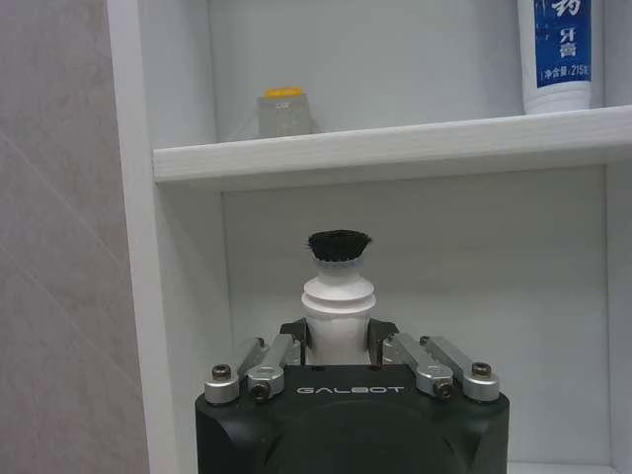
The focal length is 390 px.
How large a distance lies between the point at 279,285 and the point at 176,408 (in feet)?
0.353

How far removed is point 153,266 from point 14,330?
238mm

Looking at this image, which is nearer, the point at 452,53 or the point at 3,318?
the point at 452,53

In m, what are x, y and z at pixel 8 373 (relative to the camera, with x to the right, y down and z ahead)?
(-0.275, 0.117, 0.341)

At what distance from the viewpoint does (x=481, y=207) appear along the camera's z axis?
0.261m

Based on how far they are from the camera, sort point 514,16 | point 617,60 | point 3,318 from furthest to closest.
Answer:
1. point 3,318
2. point 514,16
3. point 617,60

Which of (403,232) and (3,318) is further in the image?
(3,318)

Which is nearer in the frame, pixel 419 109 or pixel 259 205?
pixel 419 109

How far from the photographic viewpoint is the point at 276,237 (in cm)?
28.3

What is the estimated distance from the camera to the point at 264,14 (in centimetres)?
26.8

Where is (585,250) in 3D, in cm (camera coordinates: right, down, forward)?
(17.7, 0.5, 25.3)

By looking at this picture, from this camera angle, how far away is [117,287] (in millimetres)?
318

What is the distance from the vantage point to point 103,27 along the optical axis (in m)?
0.306

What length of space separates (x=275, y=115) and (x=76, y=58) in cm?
19.6

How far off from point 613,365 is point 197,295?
27.2cm

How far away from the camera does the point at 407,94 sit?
25.8 cm

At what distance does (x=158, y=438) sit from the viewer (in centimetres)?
20.4

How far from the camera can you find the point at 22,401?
341 millimetres

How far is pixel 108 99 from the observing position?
0.308 meters

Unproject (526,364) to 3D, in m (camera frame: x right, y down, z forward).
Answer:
(0.144, 0.084, 0.264)

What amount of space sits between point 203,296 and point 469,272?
0.585 feet

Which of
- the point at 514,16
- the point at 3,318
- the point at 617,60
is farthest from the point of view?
the point at 3,318

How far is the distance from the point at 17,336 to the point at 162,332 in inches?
9.11
